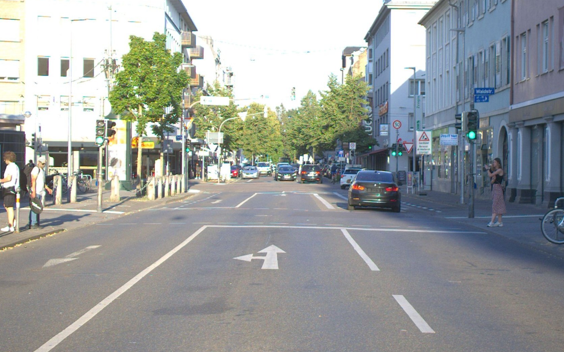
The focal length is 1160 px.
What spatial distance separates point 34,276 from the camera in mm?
15604

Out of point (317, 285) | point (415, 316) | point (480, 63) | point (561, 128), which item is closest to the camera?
point (415, 316)

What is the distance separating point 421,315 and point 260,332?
1.95 metres

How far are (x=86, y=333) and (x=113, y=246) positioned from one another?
36.2ft

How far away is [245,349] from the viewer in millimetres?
9218

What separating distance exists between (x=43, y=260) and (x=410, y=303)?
790 centimetres

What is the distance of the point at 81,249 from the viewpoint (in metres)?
20.4

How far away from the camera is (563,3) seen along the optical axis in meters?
40.3

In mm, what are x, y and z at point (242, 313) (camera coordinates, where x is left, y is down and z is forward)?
(384, 1336, 11355)

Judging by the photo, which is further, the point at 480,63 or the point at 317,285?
the point at 480,63

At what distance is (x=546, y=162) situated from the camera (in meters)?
45.2

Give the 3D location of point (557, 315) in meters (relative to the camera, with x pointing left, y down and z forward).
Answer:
(-2.78, 1.41, 11.69)

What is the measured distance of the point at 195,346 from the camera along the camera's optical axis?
9402 millimetres

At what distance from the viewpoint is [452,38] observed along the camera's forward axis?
7054 cm

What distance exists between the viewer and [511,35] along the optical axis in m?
50.5

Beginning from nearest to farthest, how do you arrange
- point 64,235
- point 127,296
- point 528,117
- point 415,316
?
point 415,316 → point 127,296 → point 64,235 → point 528,117

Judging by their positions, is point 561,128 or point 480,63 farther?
point 480,63

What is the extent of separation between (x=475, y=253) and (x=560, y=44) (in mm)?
23177

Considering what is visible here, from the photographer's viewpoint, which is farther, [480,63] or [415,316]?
[480,63]

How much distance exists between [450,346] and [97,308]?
401cm

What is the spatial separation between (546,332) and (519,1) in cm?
3995

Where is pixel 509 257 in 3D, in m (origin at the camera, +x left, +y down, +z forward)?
(-3.65, 1.31, 18.60)

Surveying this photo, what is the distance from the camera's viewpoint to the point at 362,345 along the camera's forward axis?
31.2 ft
